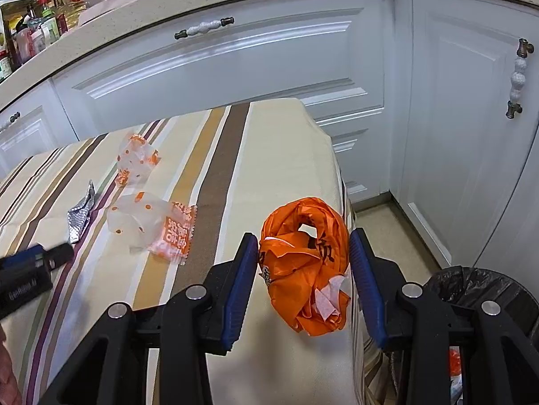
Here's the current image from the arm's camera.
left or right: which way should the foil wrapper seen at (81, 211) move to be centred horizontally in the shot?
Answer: right
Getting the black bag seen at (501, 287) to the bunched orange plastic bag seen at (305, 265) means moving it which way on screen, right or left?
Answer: left
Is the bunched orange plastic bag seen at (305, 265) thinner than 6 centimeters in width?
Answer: yes
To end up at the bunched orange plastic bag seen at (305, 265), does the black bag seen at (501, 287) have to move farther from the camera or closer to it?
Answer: closer
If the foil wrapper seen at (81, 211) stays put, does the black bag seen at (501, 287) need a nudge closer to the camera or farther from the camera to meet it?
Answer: closer
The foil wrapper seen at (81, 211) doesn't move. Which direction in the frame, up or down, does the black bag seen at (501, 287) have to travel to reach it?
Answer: up
